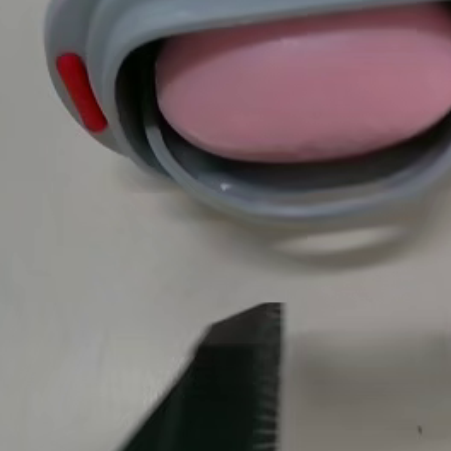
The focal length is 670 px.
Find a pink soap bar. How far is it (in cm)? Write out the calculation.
Location: (339, 86)
Endpoints: (306, 17), (326, 159)
Apparent span = sqrt((326 - 306)**2 + (159 - 17)**2) = 143 px
Physical span ~ 2.0 cm
Distance from the camera = focal length * physical span / apparent span = 670 * 2.0 / 143 = 9.4 cm
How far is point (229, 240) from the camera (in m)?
0.126
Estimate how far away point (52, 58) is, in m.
0.101
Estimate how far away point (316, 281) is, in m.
0.121
